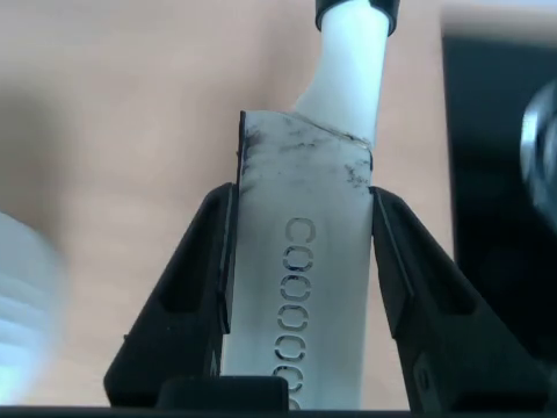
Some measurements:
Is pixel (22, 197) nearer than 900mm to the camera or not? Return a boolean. true
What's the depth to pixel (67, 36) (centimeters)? around 48.5cm
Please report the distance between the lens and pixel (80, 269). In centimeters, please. around 33.8cm
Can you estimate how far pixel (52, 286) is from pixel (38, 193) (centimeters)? around 10.9cm
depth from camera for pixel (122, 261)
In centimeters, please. around 34.3cm
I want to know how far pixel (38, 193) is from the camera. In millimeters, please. around 373mm
